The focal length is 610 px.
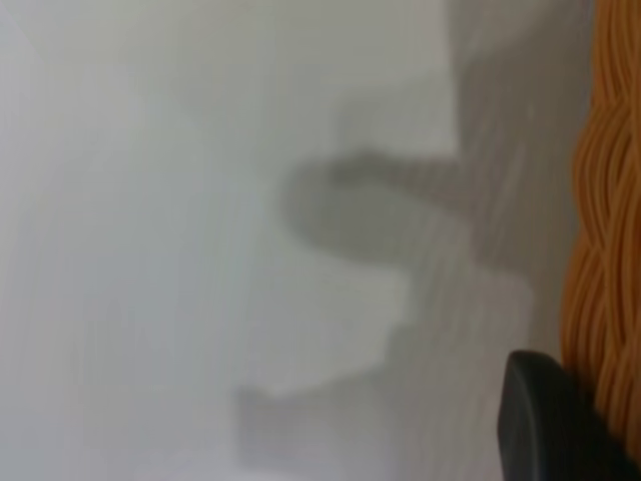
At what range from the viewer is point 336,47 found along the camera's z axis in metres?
0.182

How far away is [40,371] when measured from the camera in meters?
0.203

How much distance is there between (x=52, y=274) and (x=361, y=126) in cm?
11.0

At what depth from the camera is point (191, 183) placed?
0.629 feet

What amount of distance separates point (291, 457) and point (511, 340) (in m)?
0.078

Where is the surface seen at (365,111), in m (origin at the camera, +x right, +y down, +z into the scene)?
(0.011, -0.041, 0.183)

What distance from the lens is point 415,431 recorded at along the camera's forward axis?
190 mm

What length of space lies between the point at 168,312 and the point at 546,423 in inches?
5.16

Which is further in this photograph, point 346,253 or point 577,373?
point 346,253

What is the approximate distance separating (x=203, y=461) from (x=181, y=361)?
3.3cm

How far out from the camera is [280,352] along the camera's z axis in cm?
19.3

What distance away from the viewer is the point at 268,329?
0.193 metres

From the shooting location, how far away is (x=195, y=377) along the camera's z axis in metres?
0.197

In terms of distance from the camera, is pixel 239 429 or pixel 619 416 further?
pixel 239 429

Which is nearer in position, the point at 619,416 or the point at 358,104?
the point at 619,416

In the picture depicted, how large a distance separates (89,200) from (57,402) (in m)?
0.067

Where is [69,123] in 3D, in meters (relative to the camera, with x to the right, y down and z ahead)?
(-0.081, -0.039, 0.195)

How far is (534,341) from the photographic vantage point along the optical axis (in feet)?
0.601

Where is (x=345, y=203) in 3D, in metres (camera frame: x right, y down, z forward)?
(0.005, -0.013, 0.186)

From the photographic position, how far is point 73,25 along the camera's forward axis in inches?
7.58

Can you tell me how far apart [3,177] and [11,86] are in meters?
0.029
